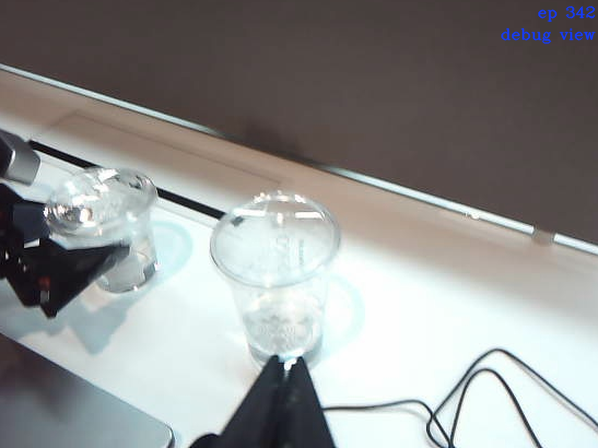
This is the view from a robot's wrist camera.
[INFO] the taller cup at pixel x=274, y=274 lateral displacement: left 37mm
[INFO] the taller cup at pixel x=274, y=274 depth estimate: 340mm
